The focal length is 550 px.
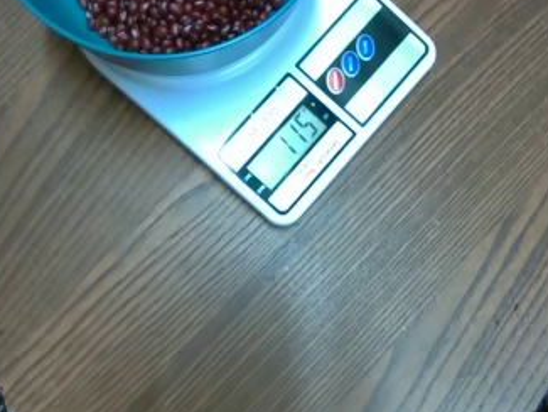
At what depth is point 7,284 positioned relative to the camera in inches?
12.98

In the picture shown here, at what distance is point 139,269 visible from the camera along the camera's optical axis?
1.093 feet

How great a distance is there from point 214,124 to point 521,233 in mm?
203

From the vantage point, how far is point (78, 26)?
11.86 inches

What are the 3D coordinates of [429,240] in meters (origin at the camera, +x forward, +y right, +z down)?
(0.341, 0.097, 0.022)

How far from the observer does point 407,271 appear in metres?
0.337

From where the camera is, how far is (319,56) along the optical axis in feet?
1.099

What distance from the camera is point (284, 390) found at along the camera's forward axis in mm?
324

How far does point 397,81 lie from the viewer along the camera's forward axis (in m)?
0.340

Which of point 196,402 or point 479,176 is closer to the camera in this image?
point 196,402

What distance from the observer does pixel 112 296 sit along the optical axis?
0.330 metres

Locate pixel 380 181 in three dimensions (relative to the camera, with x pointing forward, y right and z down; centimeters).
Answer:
(34.6, 6.7, -1.5)

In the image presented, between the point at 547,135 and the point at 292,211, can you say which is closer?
the point at 292,211

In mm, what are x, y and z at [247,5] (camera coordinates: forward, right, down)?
(309, -15, -111)

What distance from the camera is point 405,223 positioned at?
0.342 metres

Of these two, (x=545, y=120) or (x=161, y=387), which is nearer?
(x=161, y=387)

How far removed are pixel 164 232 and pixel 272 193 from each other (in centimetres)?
7.1

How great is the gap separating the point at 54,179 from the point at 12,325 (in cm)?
9.1

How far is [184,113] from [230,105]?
0.027 metres

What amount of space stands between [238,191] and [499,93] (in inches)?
7.19

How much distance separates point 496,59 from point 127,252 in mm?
268
